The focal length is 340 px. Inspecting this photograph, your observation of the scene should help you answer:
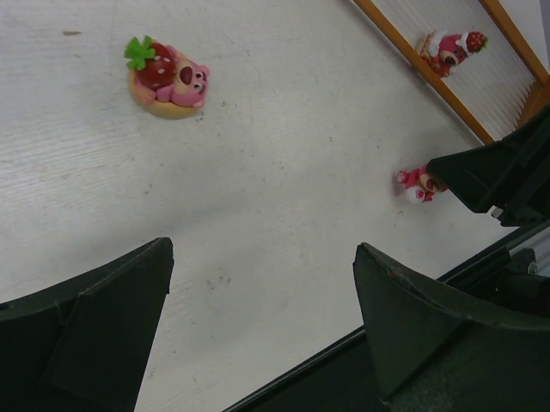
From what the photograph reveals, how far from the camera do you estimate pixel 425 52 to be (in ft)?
1.314

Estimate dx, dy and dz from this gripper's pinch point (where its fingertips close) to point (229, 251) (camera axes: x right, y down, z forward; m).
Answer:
(-0.036, 0.022, 0.165)

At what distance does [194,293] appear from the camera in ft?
0.985

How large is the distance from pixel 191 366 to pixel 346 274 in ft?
0.615

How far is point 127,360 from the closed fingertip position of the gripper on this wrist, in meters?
0.068

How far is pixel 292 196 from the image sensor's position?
13.61 inches

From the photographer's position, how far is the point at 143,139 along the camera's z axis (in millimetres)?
280

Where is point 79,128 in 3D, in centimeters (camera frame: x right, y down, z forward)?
(-14.9, -6.3, 25.8)

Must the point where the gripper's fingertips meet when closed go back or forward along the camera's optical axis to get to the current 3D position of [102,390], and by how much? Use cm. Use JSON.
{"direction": "back", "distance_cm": 6.0}

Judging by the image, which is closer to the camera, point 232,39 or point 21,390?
point 21,390

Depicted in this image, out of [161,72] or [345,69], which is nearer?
[161,72]

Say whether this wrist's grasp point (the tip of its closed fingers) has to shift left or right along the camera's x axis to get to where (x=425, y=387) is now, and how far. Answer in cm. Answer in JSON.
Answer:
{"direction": "right", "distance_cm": 4.1}

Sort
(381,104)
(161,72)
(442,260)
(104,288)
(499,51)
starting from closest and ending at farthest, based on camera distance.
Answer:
(104,288) → (161,72) → (381,104) → (442,260) → (499,51)

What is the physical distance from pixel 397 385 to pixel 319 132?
0.295 meters

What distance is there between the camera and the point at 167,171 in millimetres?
288

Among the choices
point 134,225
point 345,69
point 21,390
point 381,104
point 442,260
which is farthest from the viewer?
point 442,260

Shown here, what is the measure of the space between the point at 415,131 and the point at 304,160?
17.2 cm

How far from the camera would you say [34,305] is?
75 millimetres

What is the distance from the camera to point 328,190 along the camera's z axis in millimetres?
366

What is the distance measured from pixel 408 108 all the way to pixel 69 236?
393 millimetres

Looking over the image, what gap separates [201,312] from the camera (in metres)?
0.303

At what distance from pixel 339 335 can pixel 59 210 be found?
0.983ft

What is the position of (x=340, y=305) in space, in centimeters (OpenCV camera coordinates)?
(7.5, 10.7, 37.5)

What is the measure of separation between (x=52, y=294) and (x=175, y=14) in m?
0.283

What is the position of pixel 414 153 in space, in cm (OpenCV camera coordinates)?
(17.9, -7.2, 42.6)

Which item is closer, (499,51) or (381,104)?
(381,104)

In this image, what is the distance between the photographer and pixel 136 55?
23.0cm
